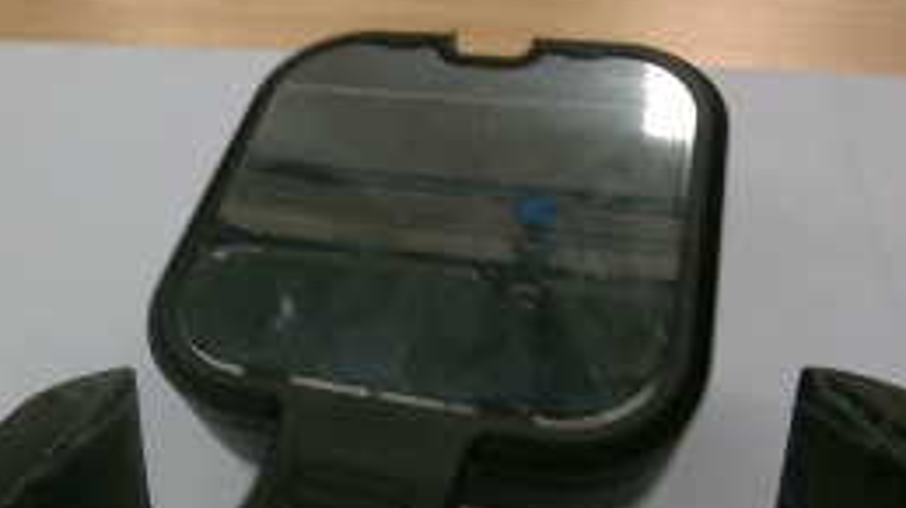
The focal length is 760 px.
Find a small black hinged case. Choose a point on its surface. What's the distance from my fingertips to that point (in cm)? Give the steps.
Where the fingertips would meet: at (461, 408), depth ≈ 11.2 cm
Small black hinged case: at (432, 317), depth ≈ 10.0 cm
Ahead = object depth - fingertip depth = 10.0 - 11.2 = -1.2 cm
Right of the fingertips ≈ -0.5 cm
Down from the fingertips ≈ -1.3 cm
Straight-line distance = √(ahead² + right² + down²) = √((-1.2)² + (-0.5)² + (-1.3)²) = 1.8 cm
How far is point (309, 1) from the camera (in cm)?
32.3
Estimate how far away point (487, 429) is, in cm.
8.9
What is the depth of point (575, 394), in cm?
9.0
